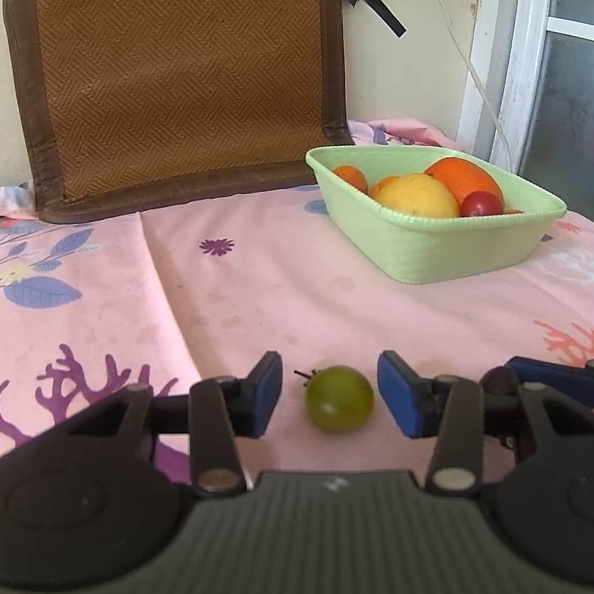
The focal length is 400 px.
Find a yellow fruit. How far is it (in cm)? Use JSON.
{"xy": [420, 195], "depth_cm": 23.3}
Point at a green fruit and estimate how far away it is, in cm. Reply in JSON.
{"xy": [340, 396], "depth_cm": 14.4}
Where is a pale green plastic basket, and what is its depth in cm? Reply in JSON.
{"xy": [413, 249], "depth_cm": 22.7}
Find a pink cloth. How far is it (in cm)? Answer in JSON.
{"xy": [22, 326], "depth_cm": 17.6}
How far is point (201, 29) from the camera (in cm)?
34.8
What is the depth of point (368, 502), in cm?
5.2
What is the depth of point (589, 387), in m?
0.14
